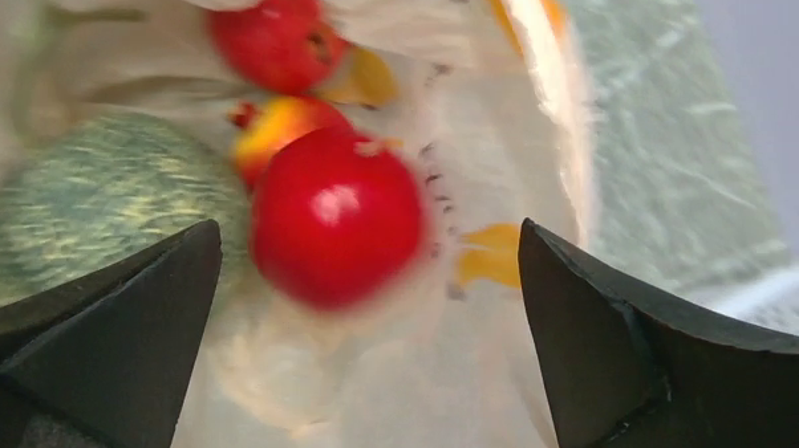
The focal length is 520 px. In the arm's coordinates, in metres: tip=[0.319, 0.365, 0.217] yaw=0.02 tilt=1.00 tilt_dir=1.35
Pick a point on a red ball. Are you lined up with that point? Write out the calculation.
Red ball: pixel (335, 214)
Spot straight below the gripper: (304, 226)
Gap right in the picture ≈ 0.013 m
Gap up in the picture ≈ 0.006 m
Picture right, in the arm's axes = (cos(yaw), sin(yaw)) = (cos(0.02), sin(0.02)) = (1.000, 0.020)
Picture up, in the arm's axes = (-sin(yaw), cos(yaw)) = (-0.020, 1.000)
Move = gap right · picture right + gap up · picture up = 0.013 · (1.000, 0.020) + 0.006 · (-0.020, 1.000) = (0.013, 0.006) m
Target = tip + move = (0.319, 0.365) + (0.013, 0.006) = (0.332, 0.371) m
Distance to move = √(0.013² + 0.006²) = 0.014 m
Lined up (within 0.02 m)? 0.014 < 0.02, so yes
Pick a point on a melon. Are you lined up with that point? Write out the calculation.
Melon: pixel (96, 199)
Spot straight below the gripper: (304, 226)
Gap right in the picture ≈ -0.083 m
Gap up in the picture ≈ 0.011 m
Picture right, in the arm's axes = (cos(yaw), sin(yaw)) = (cos(0.02), sin(0.02)) = (1.000, 0.020)
Picture up, in the arm's axes = (-sin(yaw), cos(yaw)) = (-0.020, 1.000)
Move = gap right · picture right + gap up · picture up = -0.083 · (1.000, 0.020) + 0.011 · (-0.020, 1.000) = (-0.083, 0.009) m
Target = tip + move = (0.319, 0.365) + (-0.083, 0.009) = (0.236, 0.374) m
Distance to move = √((-0.083)² + 0.009²) = 0.083 m
Lined up (within 0.02 m)? 0.083 ≥ 0.02, so no
